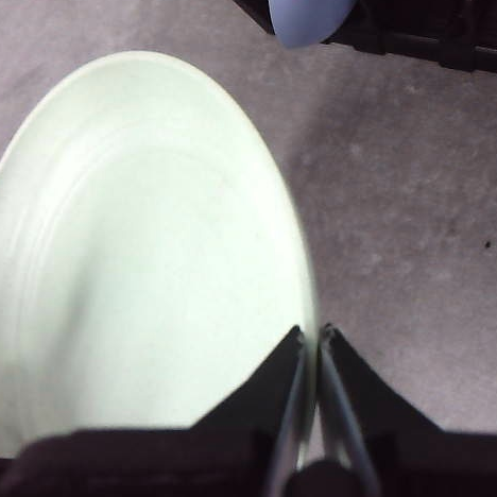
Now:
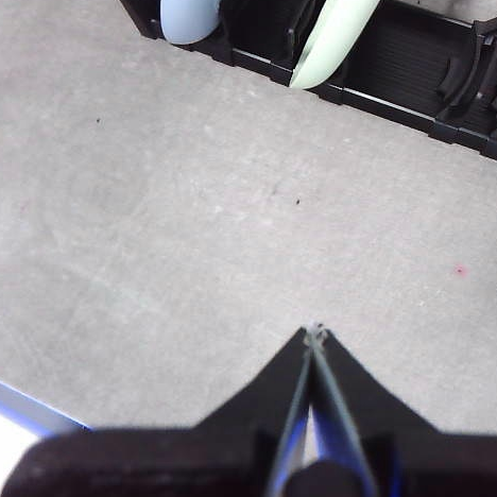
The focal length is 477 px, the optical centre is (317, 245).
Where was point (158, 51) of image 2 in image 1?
[288, 51]
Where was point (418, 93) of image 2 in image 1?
out of view
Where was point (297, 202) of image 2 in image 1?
[487, 245]
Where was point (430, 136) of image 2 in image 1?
out of view
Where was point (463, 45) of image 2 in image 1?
out of view
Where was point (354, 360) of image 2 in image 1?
on the gripper
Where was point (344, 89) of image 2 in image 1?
out of view
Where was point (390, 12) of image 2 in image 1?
out of view
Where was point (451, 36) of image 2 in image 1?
out of view
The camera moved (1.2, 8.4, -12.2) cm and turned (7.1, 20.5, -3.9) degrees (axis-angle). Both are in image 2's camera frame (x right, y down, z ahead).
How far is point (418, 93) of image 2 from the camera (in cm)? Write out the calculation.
Match in image 1: out of view, so can't triangulate
Estimated depth ≈ 45.9 cm
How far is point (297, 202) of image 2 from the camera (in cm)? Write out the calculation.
Match in image 1: (487, 245)
Lens distortion: small
With the camera's turn undone = (487, 245) rotated by (-7.1, -20.5, 3.9) degrees = (308, 309)
Disparity in y = 309 - 202 = 107 px
Pixels from centre = 309 - 245 = 64 px
Depth = (focal length · move down - pixels from centre · move ahead) / disparity = (477 · 8.4 - 64 · (-12.2)) / 107 = (4006.8 - (-780.8)) / 107 = 4787.6 / 107 = 44.7 cm
